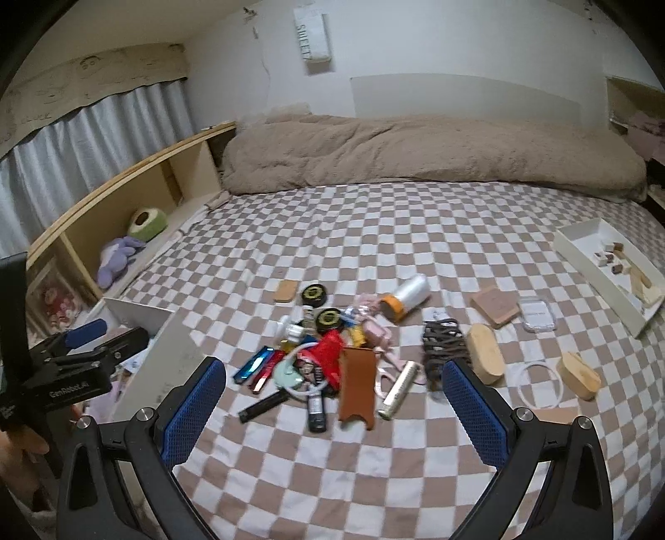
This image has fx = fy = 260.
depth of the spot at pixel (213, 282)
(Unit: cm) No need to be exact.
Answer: 56 cm
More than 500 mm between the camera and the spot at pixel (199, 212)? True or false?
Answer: true
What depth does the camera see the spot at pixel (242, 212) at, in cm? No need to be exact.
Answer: 82 cm
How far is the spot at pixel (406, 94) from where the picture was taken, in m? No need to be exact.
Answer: 0.84 m
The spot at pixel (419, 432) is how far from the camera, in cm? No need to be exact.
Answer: 26 cm
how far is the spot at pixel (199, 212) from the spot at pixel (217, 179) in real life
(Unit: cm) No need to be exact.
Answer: 22 cm
